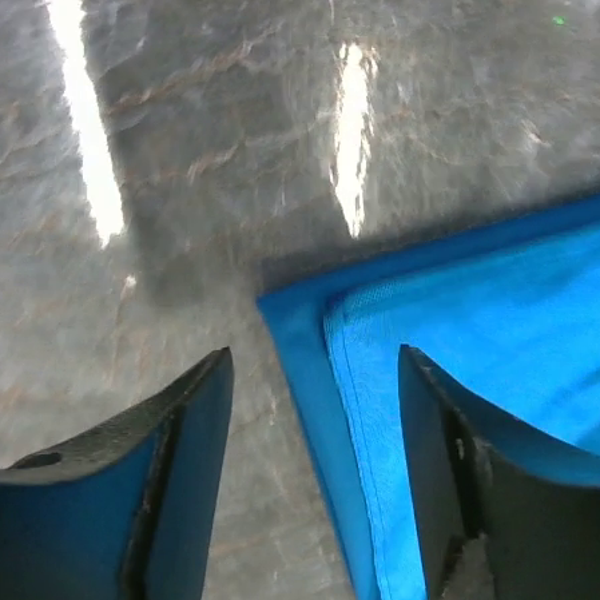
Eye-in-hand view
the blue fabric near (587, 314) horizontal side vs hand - right
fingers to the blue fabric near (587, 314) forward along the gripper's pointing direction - 42 mm
